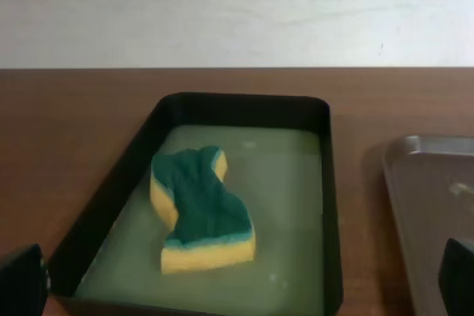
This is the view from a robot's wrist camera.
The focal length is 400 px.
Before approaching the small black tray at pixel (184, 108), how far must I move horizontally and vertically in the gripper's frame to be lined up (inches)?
Shift 2.9 in to the left and 4.8 in down.
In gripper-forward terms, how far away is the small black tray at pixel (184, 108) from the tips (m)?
0.356 m from the fingertips.
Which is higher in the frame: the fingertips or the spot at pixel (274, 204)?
In the frame, the spot at pixel (274, 204) appears higher than the fingertips.
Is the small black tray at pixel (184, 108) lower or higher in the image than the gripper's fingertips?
The small black tray at pixel (184, 108) is higher in the image.
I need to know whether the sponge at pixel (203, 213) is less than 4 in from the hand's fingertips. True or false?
false
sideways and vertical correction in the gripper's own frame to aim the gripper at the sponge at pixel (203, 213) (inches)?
Aligning the claw with the sponge at pixel (203, 213) in the tool frame takes 1.3 in to the left and 4.8 in down.
